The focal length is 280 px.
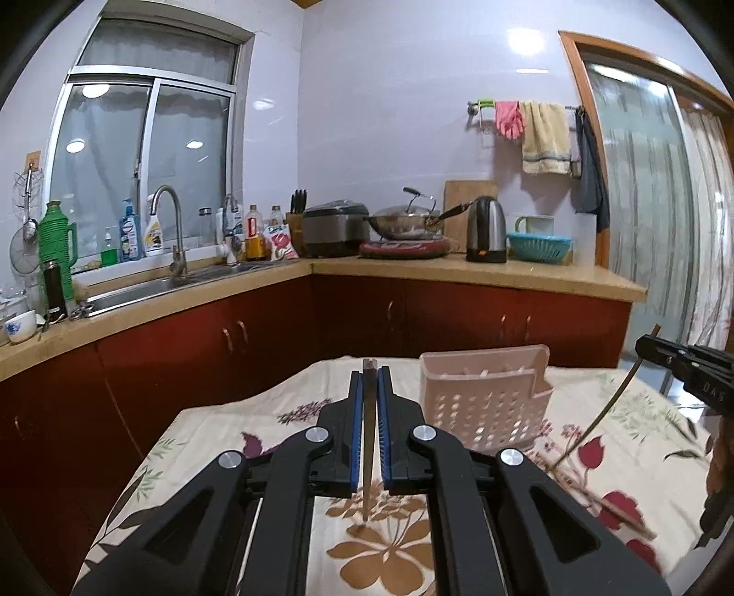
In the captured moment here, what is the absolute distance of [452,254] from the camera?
1.134 metres

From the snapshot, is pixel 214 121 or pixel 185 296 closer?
pixel 185 296

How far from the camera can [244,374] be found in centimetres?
77.9

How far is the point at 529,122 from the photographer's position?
870 mm

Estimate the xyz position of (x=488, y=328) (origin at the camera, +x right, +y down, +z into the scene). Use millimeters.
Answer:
(348, 56, 762)

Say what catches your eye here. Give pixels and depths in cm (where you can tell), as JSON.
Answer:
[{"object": "pink perforated utensil basket", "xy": [482, 403], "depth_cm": 29.9}, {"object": "thin wooden chopstick", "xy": [367, 458]}, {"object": "flowered tablecloth", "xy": [230, 435], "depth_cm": 38.9}]

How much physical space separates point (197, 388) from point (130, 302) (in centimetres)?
29.1

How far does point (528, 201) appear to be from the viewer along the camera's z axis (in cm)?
106.5

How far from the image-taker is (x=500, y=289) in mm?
721

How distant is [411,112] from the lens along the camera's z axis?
1.195 m

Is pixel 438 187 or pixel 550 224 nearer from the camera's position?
pixel 550 224

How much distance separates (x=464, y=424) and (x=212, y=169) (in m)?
1.676

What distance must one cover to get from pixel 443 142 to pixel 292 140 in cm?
96.7

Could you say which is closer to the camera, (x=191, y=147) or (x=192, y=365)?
(x=192, y=365)

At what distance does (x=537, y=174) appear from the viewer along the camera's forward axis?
1003 mm

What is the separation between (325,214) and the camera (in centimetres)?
109.5

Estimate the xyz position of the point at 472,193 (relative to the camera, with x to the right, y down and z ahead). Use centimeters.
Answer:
(47.8, -53.3, 115.9)

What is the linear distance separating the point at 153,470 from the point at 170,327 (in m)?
0.385
